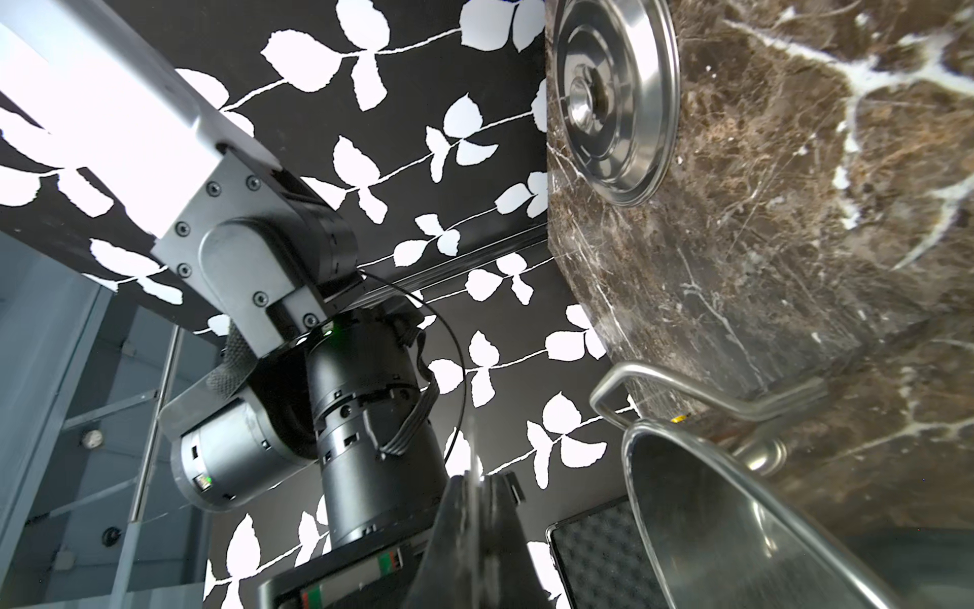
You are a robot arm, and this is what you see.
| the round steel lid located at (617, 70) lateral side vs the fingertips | right |
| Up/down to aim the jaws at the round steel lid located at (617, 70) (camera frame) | up |
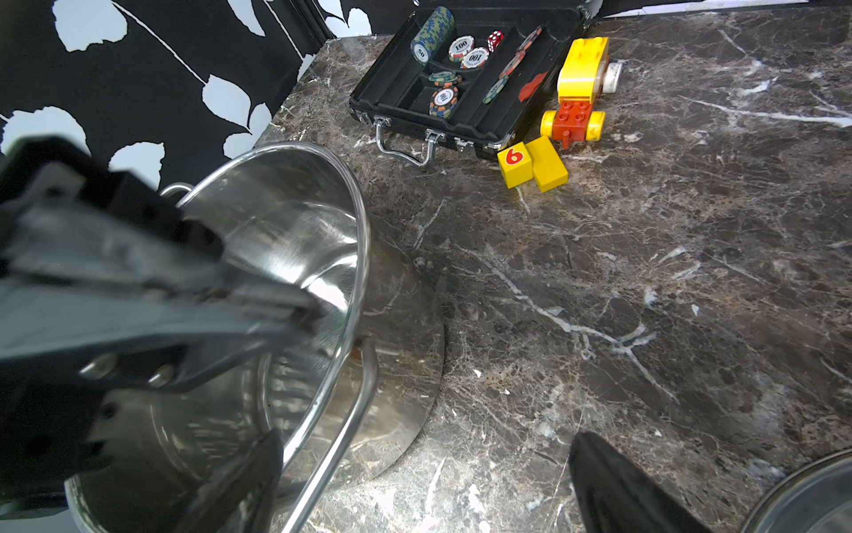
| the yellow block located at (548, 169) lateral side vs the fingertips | right |
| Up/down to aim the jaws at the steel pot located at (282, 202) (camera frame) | up |
